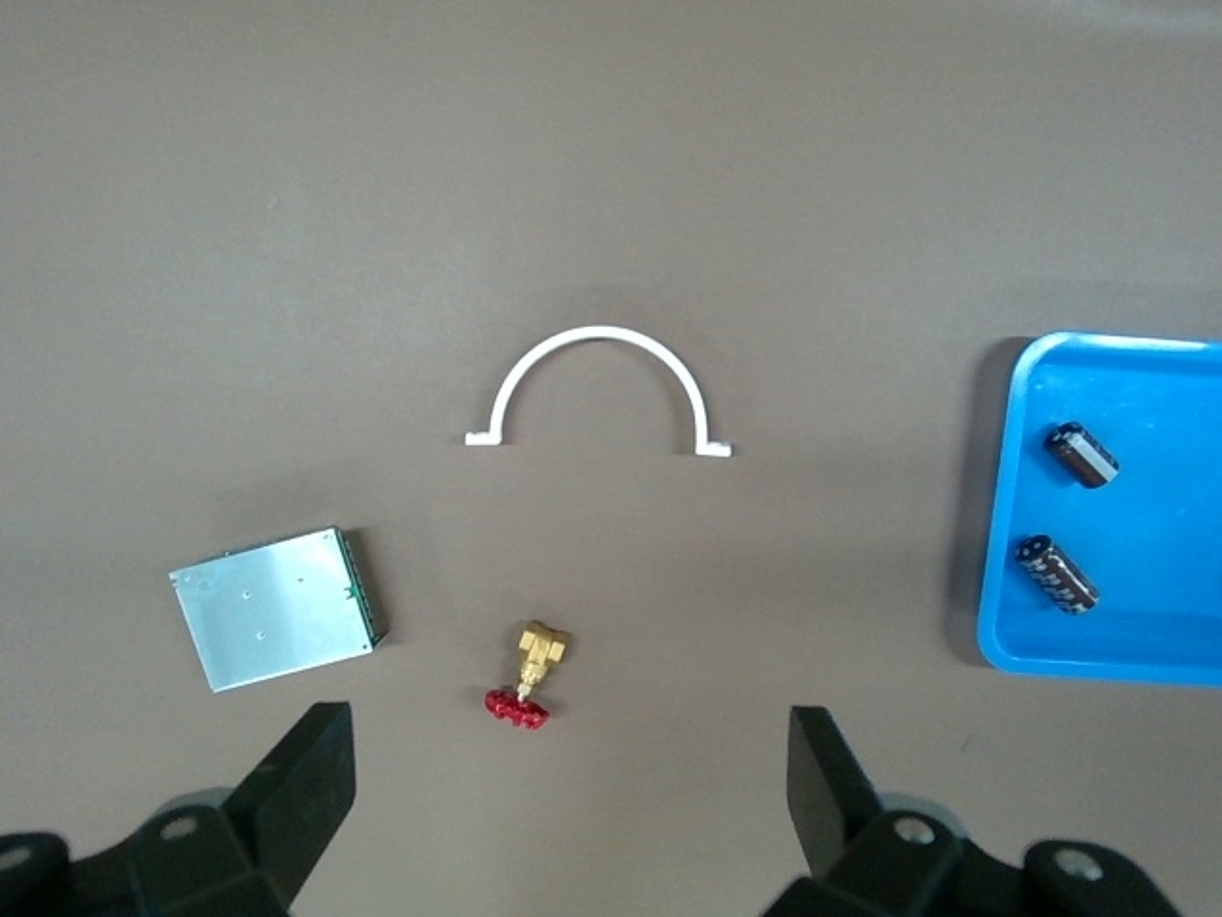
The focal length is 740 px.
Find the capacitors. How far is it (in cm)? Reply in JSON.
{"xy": [1056, 572], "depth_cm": 55.7}
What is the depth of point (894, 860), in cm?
9.8
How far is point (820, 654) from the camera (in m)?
0.597
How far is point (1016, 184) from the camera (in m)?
0.552
